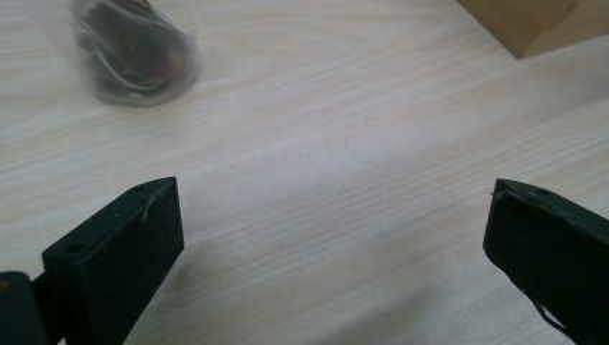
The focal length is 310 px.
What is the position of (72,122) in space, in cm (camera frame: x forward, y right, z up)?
(12.3, -9.2, 2.0)

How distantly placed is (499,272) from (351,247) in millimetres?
54

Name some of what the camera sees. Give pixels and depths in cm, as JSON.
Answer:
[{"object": "cup", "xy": [132, 49], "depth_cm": 11.8}]

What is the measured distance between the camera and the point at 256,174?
12.0cm

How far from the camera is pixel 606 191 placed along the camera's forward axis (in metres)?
0.133

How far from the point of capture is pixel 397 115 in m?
0.141

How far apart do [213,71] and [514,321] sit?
0.502ft

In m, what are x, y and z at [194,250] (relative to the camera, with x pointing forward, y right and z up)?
(0.104, -0.037, -0.026)

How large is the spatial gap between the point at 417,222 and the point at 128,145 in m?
0.114

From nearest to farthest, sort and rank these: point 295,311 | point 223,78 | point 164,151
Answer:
point 295,311
point 164,151
point 223,78

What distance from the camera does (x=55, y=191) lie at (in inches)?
4.26

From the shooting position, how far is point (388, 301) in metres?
0.102

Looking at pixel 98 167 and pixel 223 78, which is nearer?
pixel 98 167

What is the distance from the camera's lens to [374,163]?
127 millimetres

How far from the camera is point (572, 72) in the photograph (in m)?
0.170

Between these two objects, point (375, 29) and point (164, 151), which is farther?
point (375, 29)

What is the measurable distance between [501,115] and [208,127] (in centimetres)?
13.5

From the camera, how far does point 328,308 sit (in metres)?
0.099
